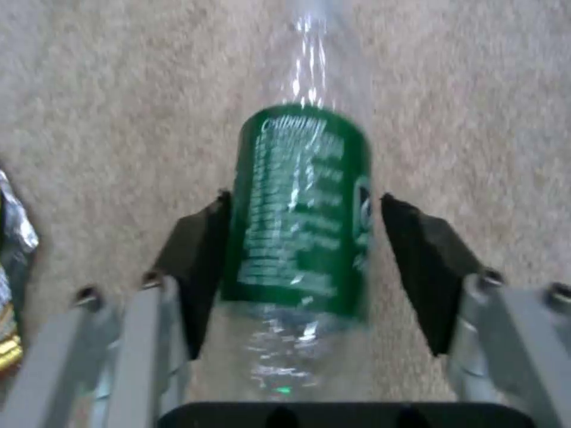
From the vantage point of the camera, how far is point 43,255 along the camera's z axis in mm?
146

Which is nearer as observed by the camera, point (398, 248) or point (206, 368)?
point (398, 248)

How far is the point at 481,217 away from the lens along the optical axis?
0.162 m

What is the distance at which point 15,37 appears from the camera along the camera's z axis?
17.3 cm

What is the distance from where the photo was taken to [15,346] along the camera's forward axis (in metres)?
0.127

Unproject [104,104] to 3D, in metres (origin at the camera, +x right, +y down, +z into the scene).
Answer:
(-0.105, -0.048, 0.166)

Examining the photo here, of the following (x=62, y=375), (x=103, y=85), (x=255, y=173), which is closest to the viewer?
(x=62, y=375)

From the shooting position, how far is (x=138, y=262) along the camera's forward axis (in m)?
0.147

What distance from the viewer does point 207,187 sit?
0.517 feet

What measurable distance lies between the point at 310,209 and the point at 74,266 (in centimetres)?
12.5

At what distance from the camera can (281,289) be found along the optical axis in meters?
0.097

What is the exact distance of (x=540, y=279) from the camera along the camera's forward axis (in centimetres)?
15.6

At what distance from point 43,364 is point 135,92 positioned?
138 millimetres

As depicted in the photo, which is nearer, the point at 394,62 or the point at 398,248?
the point at 398,248

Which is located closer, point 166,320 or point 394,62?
point 166,320

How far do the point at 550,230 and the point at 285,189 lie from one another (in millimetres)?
162

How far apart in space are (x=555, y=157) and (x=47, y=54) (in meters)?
0.309

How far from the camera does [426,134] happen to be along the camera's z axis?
0.566 ft

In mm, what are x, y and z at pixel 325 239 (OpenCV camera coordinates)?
(14, 7, 102)

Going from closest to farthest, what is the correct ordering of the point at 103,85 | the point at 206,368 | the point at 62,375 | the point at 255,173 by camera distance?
the point at 62,375 → the point at 255,173 → the point at 206,368 → the point at 103,85

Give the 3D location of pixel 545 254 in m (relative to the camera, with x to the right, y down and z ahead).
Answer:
(0.144, 0.016, 0.160)

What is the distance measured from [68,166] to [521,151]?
10.32 inches

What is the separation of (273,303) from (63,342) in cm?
5.6
